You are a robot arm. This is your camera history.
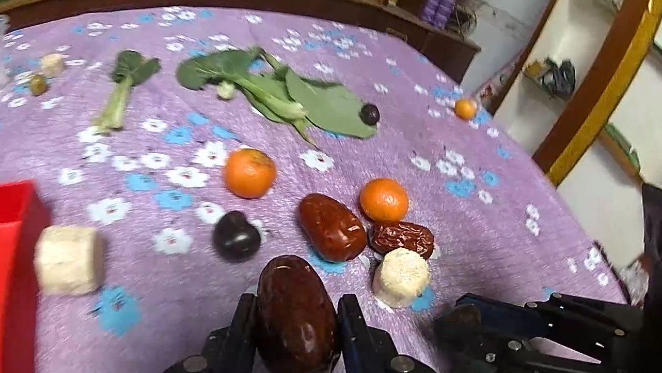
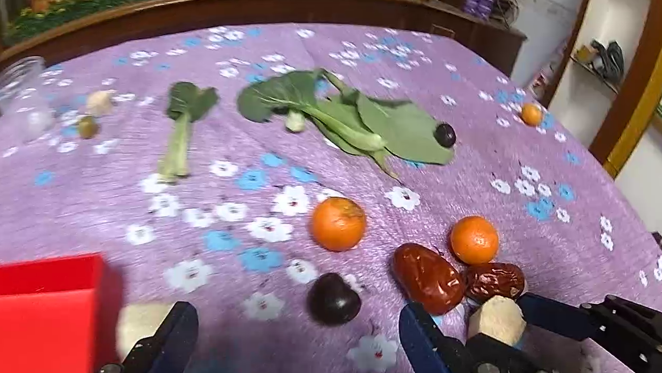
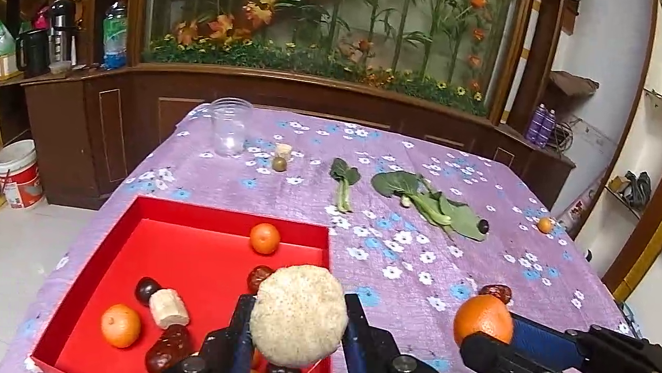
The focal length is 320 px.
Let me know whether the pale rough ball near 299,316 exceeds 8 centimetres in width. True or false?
false
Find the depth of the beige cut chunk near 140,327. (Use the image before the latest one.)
~12.6 centimetres
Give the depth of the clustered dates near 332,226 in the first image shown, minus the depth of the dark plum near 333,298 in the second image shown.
2.3 centimetres
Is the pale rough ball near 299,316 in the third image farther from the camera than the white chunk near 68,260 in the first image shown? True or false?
false
